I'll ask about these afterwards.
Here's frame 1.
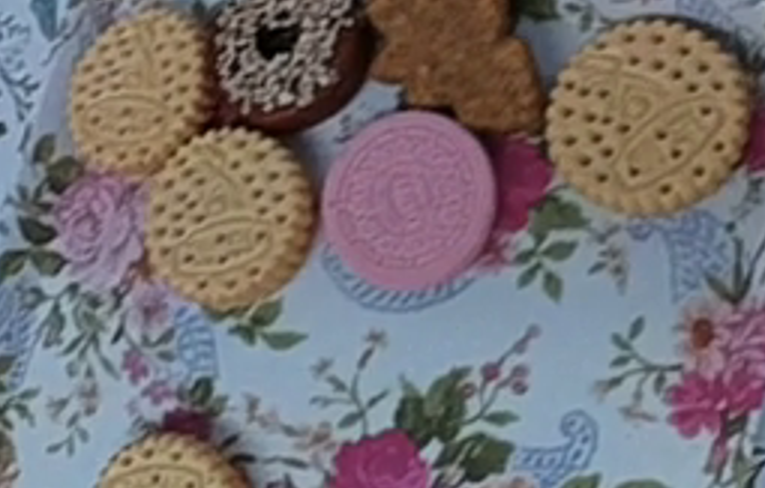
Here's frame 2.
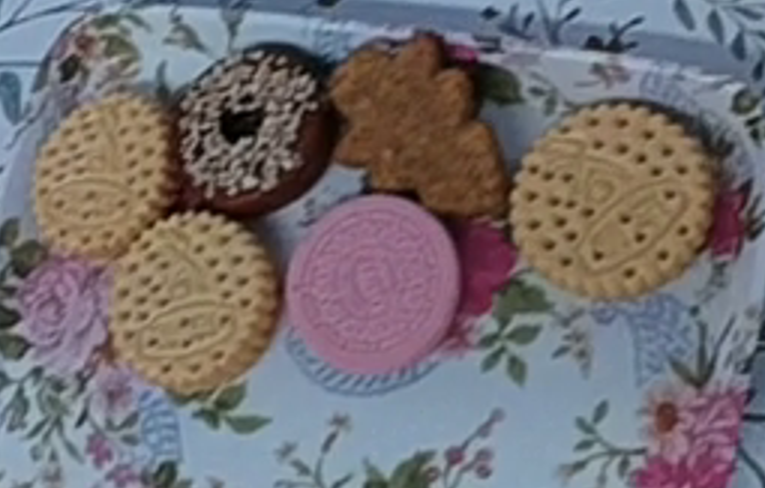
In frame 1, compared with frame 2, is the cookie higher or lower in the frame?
higher
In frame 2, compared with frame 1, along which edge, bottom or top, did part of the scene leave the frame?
bottom
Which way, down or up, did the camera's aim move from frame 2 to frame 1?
down
